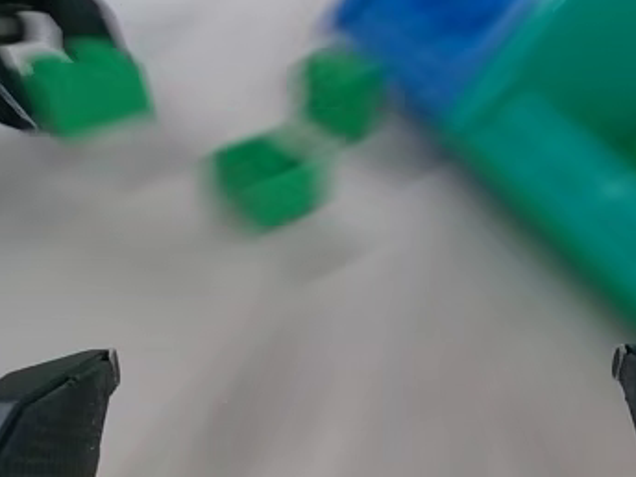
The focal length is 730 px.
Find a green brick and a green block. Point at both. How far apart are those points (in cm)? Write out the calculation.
Green brick: pixel (274, 183), depth: about 25.5 cm
Green block: pixel (84, 91), depth: about 24.2 cm
Gap across the image: about 6.9 cm
Depth gap = 25.5 - 24.2 = 1.3 cm
Distance = sqrt(gap across the image^2 + depth gap^2) = sqrt(6.9^2 + 1.3^2) = 7.0 cm
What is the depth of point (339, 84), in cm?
30.0
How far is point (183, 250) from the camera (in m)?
0.268
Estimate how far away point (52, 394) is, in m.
0.081
